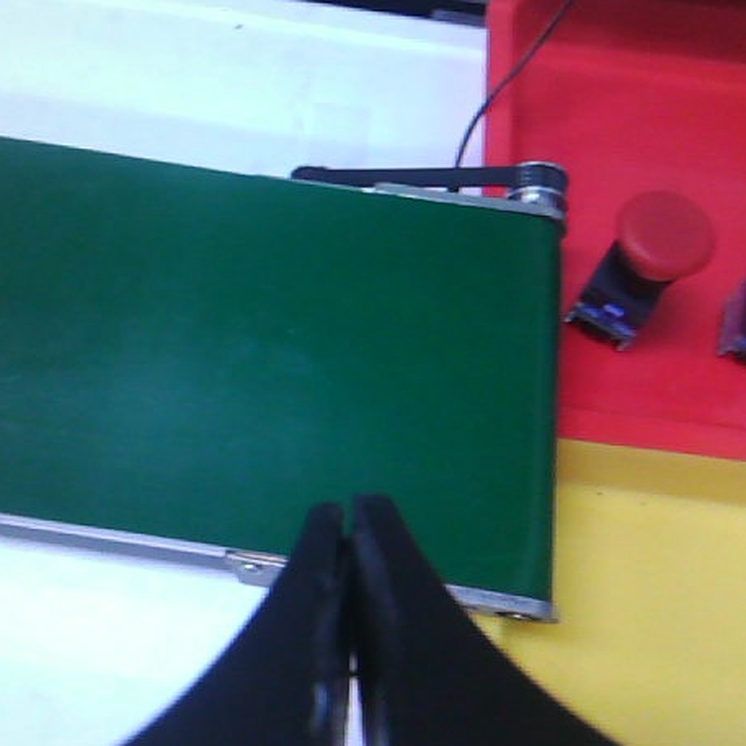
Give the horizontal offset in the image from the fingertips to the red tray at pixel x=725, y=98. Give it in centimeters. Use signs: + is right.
19.9

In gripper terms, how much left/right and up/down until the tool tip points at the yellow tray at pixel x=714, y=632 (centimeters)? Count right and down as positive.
(14.6, 15.4)

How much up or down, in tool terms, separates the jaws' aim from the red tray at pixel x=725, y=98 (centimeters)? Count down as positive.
-4.2

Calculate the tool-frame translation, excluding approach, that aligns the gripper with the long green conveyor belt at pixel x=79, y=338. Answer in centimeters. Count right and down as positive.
(-10.1, 3.0)

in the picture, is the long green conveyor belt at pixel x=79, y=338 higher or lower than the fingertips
higher

